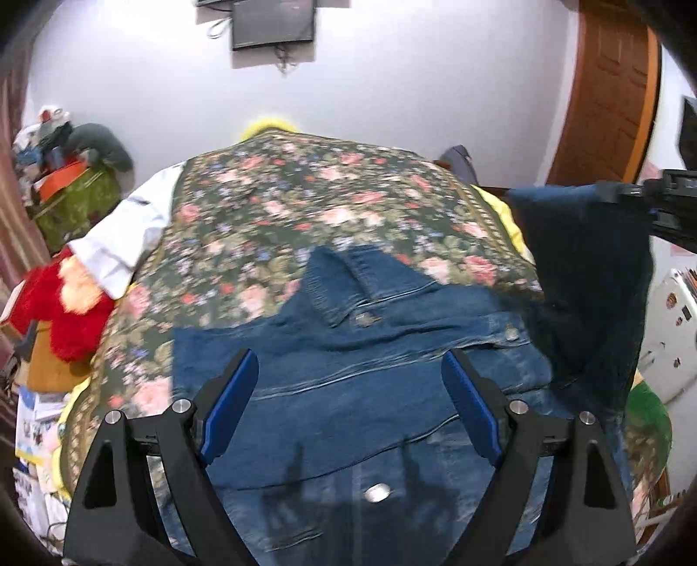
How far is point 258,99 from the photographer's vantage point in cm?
108.5

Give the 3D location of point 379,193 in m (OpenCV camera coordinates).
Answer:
(0.054, -0.155, 0.460)

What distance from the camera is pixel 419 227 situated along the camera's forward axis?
15.56 inches

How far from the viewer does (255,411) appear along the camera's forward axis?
25.9 centimetres

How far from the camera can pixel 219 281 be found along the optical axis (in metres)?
0.372

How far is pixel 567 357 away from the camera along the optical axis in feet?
0.749

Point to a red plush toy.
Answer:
(65, 314)

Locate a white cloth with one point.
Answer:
(126, 235)

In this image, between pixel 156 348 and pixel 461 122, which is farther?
pixel 461 122

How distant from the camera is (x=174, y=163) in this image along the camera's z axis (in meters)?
1.175

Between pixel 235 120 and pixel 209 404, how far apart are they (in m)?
1.481

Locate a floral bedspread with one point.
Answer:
(304, 204)

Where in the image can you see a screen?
(272, 21)

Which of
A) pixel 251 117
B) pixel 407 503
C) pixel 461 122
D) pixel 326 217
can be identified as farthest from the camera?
pixel 461 122

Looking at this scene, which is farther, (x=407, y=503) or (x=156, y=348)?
(x=156, y=348)

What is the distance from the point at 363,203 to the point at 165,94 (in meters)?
1.367

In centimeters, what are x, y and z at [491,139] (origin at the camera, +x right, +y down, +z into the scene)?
(98.7, -97.7, 148.1)

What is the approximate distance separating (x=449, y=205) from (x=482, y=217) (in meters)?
0.074

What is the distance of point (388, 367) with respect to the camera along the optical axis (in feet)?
0.890

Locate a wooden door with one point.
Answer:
[610, 87]

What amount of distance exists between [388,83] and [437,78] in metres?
0.305

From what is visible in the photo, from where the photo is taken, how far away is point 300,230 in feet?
1.291

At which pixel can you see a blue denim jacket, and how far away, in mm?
(348, 392), 259 mm
